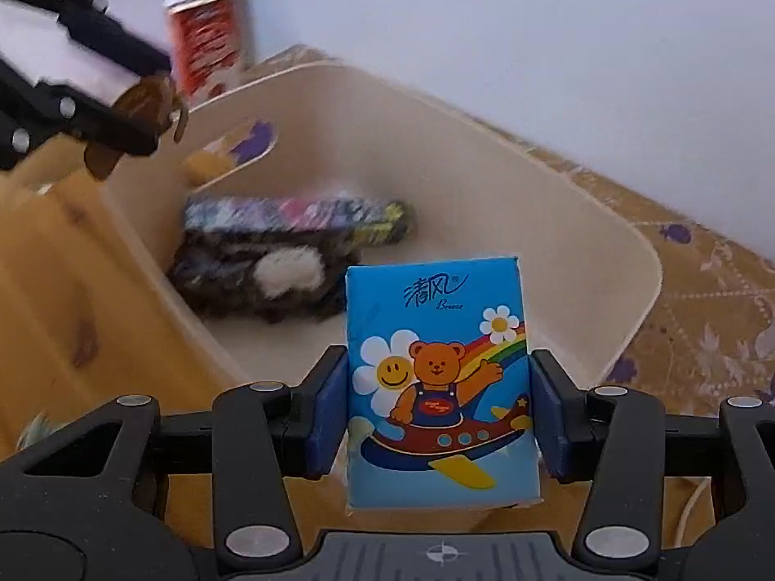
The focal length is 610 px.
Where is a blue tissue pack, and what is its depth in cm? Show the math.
Pixel: (438, 359)
Edges: (429, 262), (445, 507)
Apparent span = √((445 - 429)² + (507 - 262)²) = 246 px
Real span ≈ 5.1 cm
Distance = focal length × real span / apparent span = 610 × 5.1 / 246 = 12.6 cm
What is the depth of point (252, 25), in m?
0.719
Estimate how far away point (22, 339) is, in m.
0.369
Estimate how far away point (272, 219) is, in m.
0.402
